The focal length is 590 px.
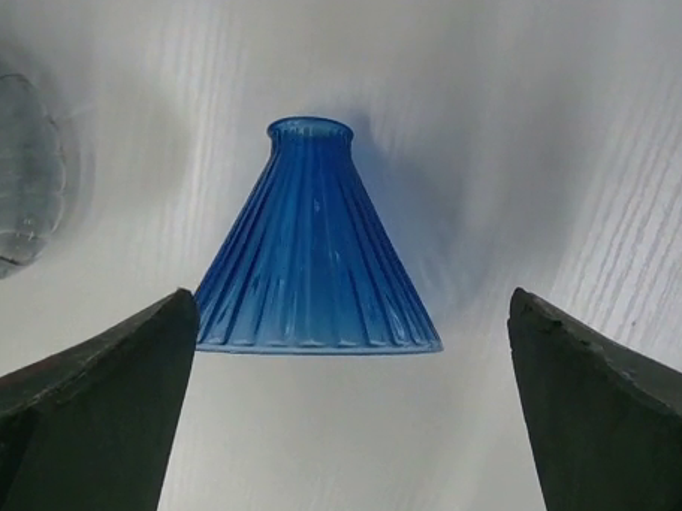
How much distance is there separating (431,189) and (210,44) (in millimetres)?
106

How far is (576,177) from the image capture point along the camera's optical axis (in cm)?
20.5

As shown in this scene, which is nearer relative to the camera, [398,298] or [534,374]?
[534,374]

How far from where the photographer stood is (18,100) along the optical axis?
9.51 inches

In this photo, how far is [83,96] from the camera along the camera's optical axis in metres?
0.26

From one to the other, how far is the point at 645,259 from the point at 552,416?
0.12 metres

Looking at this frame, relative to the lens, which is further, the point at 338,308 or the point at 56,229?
the point at 56,229

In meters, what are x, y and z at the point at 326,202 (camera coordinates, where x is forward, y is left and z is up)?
(0.181, 0.004, 0.017)

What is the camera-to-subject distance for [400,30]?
0.21 meters

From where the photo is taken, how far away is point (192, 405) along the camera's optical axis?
28.9 cm

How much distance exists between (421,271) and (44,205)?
0.537 feet

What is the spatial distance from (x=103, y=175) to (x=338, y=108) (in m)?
0.12

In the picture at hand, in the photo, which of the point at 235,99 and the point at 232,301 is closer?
the point at 232,301

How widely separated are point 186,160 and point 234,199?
27 mm

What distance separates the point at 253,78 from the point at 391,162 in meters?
0.07

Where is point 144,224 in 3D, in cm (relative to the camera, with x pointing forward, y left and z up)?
(26.8, 8.8, 1.4)

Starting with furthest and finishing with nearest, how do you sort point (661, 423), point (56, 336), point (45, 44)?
1. point (56, 336)
2. point (45, 44)
3. point (661, 423)

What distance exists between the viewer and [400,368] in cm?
24.9

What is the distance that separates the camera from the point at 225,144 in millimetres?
244

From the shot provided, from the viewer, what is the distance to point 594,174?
203 mm

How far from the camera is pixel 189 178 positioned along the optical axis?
25.4cm

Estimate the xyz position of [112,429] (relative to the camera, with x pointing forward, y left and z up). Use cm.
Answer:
(10.1, 3.8, -2.9)

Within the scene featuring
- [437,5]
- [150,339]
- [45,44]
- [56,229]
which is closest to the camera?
[150,339]
